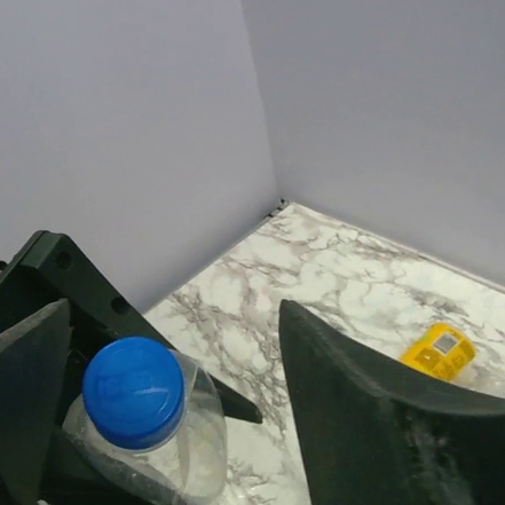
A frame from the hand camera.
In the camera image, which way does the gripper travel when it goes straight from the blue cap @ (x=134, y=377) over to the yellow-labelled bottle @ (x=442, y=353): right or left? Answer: right
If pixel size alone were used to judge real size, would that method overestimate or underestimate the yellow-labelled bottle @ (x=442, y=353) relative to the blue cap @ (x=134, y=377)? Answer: underestimate
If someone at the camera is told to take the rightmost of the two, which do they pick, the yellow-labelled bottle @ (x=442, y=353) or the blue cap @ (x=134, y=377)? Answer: the yellow-labelled bottle
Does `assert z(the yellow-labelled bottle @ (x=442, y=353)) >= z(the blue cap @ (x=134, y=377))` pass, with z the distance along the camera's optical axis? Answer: yes
